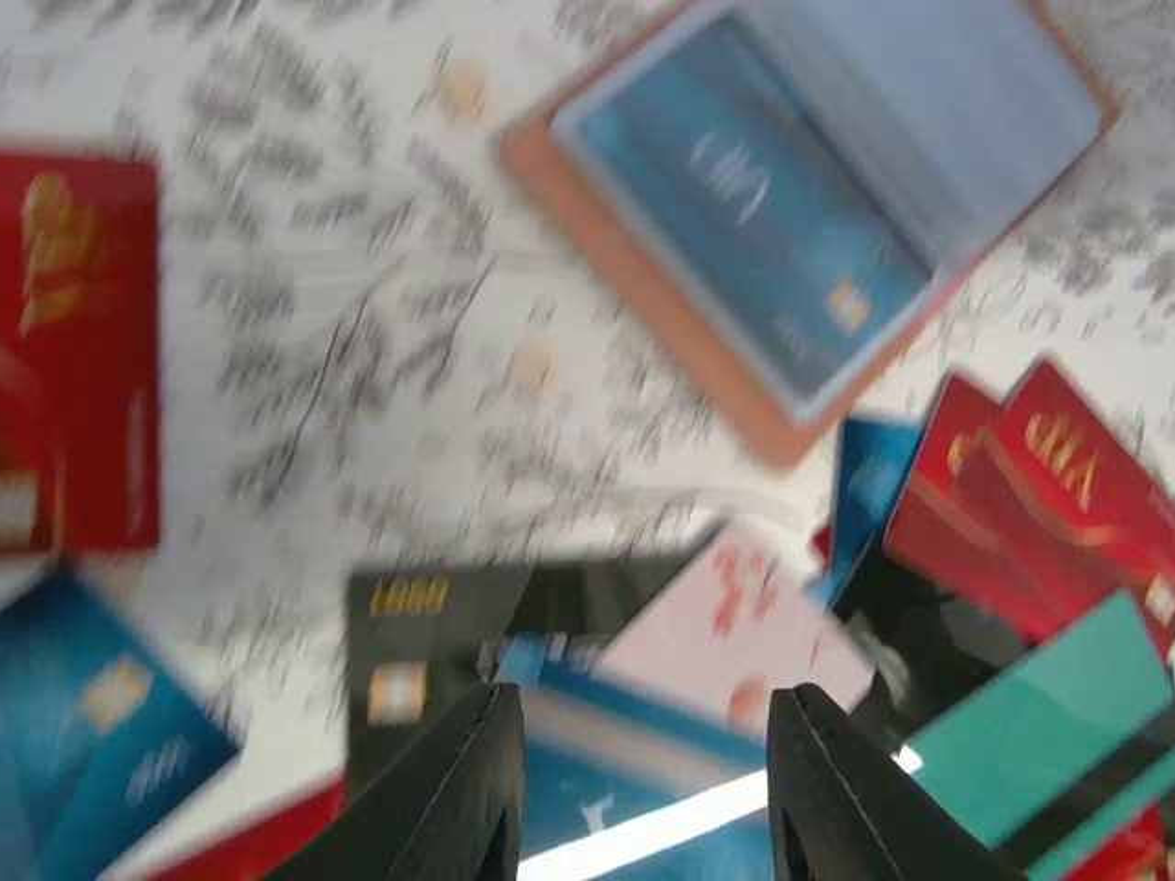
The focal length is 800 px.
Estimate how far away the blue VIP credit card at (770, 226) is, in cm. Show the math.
True size ≈ 9.4 cm
Edge pixels: (632, 56), (874, 354)
Apparent size = √((874 - 632)² + (354 - 56)²) = 384 px
Distance from the camera = focal length · true size / apparent size = 800 · 9.4 / 384 = 19.6 cm
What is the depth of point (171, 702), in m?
0.160
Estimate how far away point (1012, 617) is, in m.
0.212
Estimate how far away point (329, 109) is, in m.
0.179
